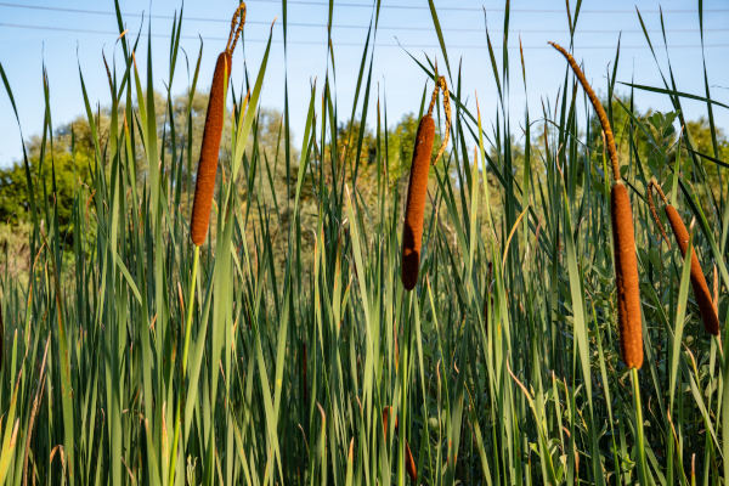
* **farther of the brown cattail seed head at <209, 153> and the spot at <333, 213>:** the spot at <333, 213>
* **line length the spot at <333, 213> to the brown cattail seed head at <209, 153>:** 26.5 cm
